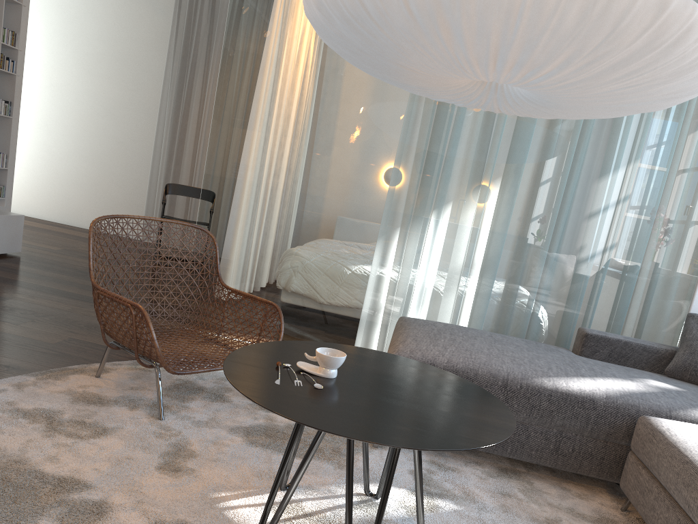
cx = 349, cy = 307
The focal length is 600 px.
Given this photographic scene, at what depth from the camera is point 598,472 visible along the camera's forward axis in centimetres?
238

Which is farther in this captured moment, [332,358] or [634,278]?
[634,278]

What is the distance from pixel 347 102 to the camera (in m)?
3.40

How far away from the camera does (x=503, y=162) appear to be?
3342 millimetres

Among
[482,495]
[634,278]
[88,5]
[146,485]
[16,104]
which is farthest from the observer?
[88,5]

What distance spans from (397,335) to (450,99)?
3.52 feet

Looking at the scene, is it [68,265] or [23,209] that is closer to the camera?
[68,265]

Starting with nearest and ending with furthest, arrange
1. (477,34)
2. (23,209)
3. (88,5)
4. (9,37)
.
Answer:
(477,34)
(9,37)
(88,5)
(23,209)

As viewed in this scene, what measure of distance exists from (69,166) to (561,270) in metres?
6.03

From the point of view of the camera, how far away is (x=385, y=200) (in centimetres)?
346

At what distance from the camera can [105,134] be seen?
7.01 meters

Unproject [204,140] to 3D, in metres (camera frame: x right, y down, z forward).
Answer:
(-1.57, -1.81, 6.54)

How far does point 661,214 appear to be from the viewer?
10.8ft

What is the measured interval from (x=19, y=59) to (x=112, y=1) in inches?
88.4

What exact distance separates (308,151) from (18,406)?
2.03 metres

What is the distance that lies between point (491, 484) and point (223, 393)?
124cm

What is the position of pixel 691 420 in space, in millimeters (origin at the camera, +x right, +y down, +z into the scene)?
(1324, 437, 2330)

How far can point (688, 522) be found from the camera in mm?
1798

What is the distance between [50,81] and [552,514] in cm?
721

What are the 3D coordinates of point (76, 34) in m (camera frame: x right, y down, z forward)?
(-3.11, -3.11, 6.87)

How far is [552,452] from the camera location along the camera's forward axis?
2391 mm

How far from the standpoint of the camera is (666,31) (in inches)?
62.1
